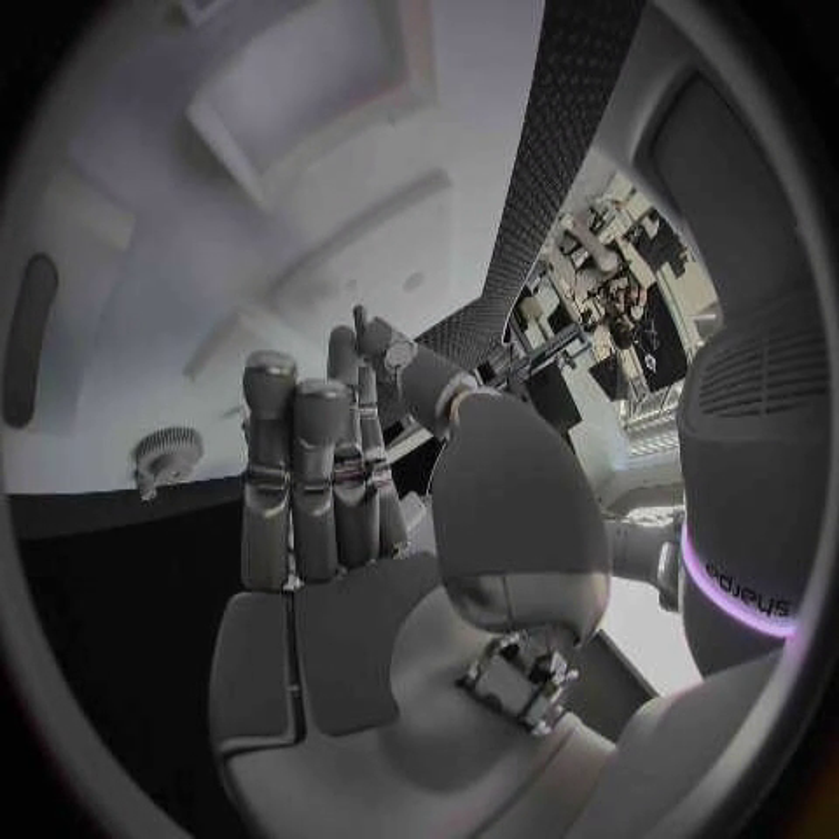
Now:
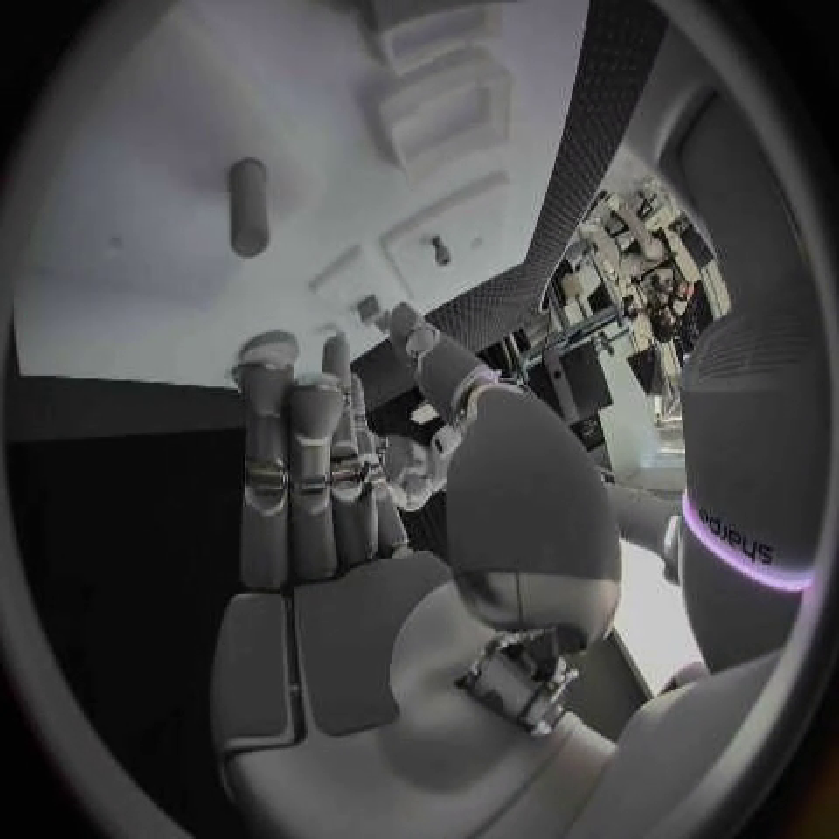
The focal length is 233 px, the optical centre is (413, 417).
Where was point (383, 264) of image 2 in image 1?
[287, 327]
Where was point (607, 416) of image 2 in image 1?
[577, 435]
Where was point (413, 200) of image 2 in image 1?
[305, 229]
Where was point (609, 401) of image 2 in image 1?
[577, 418]
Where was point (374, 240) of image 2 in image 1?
[262, 297]
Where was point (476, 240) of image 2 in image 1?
[416, 276]
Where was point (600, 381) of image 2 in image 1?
[567, 399]
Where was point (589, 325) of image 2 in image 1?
[552, 347]
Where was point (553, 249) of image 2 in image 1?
[515, 275]
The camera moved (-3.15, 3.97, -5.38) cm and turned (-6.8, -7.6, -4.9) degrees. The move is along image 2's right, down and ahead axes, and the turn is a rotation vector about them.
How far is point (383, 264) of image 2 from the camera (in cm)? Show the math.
Match in image 1: (287, 327)
Lens distortion: too large to triangulate
Estimated depth: about 18.9 cm
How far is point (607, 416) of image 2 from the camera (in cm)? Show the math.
Match in image 1: (577, 435)
Lens distortion: too large to triangulate
Estimated depth: about 280.2 cm
